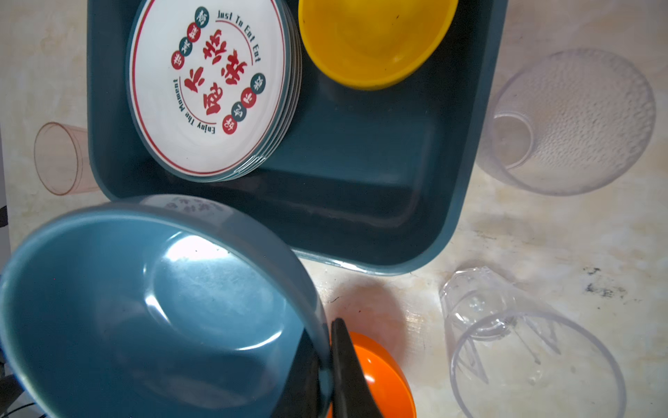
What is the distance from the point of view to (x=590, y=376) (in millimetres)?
130

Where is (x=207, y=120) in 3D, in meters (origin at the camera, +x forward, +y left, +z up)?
(0.250, 0.125, 0.078)

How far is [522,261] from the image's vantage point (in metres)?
0.21

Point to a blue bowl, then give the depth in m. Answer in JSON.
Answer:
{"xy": [151, 311], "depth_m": 0.118}

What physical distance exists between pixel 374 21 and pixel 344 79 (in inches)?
3.36

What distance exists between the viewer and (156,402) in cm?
11.1

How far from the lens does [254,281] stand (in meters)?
0.11

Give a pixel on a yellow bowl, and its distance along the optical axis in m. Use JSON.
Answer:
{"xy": [372, 39], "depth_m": 0.213}

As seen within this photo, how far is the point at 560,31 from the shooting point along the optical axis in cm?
18.5

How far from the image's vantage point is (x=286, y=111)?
0.681 feet

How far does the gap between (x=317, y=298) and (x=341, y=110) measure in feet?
0.63

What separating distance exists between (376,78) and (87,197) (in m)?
0.45

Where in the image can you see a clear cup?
[506, 344]

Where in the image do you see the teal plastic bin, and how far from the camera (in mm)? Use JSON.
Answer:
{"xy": [361, 202], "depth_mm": 238}

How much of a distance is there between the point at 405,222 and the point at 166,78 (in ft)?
0.96

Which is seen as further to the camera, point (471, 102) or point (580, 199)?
point (580, 199)

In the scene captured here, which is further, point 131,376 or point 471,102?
point 471,102

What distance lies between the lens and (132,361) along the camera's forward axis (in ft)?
0.37

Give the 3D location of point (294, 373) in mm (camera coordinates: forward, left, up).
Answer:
(67, 9, -47)

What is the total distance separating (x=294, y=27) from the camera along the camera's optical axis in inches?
8.03

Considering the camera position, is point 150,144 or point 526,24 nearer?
point 526,24
